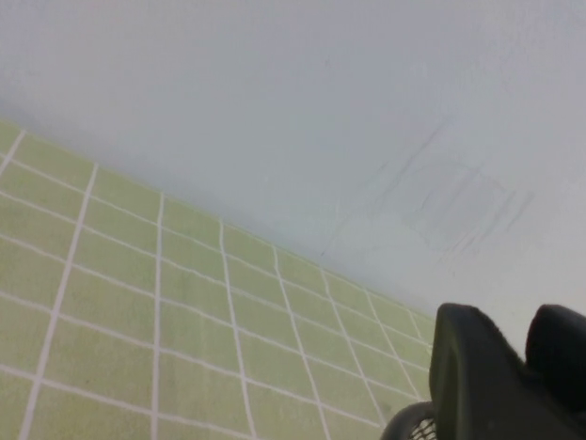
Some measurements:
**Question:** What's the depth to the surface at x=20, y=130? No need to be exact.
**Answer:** The surface at x=20, y=130 sits about 0.38 m away.

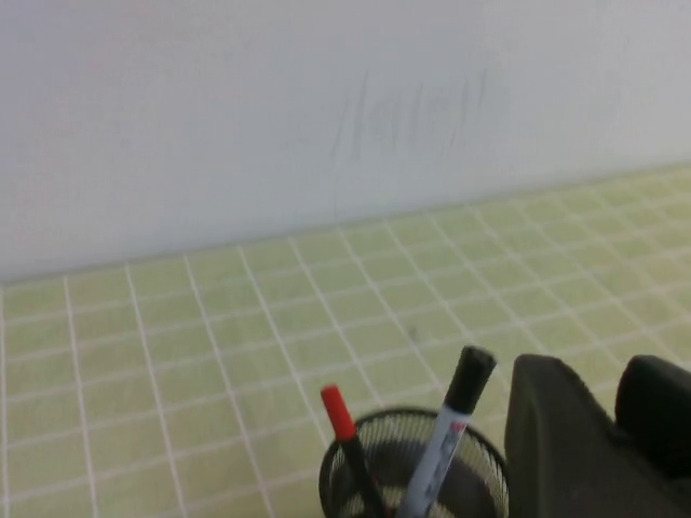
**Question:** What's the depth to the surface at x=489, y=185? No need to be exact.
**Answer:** The surface at x=489, y=185 sits about 0.67 m away.

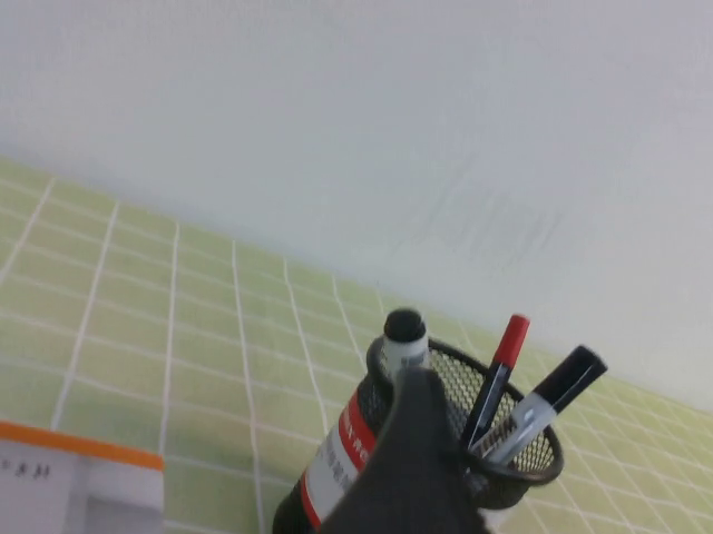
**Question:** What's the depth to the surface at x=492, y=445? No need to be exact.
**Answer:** The surface at x=492, y=445 sits about 0.29 m away.

